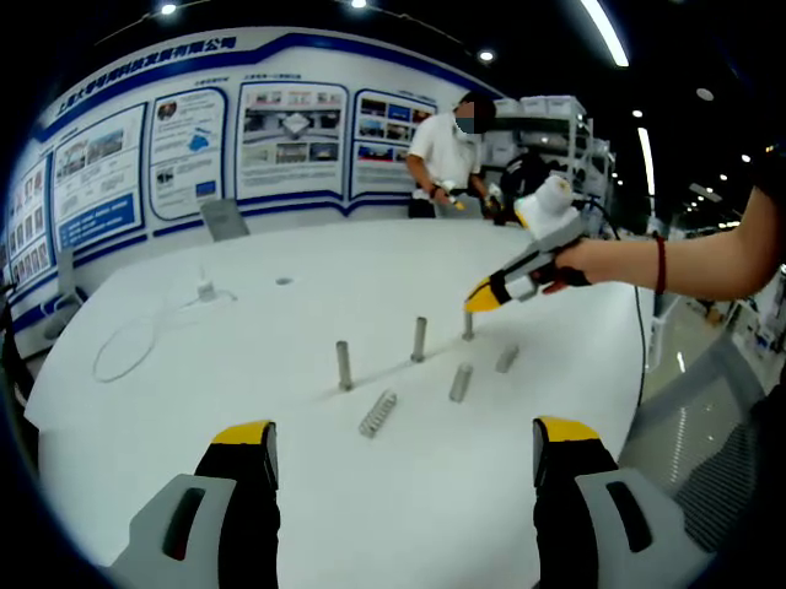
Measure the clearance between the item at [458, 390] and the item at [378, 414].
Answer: 5.8 cm.
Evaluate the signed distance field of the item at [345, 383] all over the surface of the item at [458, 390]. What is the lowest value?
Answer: 10.5 cm.
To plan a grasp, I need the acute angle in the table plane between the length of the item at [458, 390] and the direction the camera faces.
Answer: 24°.
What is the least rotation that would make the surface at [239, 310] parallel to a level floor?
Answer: 0°.
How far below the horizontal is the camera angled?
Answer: 25°.
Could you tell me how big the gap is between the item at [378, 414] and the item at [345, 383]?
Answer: 3.5 cm.
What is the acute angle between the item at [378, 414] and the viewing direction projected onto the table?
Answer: 25°.
